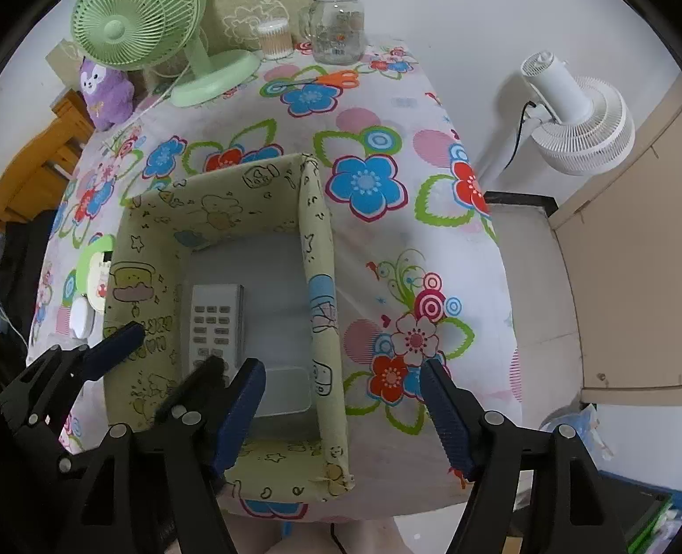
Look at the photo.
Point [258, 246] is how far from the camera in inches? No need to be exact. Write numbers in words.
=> Nine inches
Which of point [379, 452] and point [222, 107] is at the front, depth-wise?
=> Point [379, 452]
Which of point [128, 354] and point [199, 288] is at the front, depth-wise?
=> Point [128, 354]
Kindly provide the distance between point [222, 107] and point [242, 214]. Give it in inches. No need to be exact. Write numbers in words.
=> Ten inches
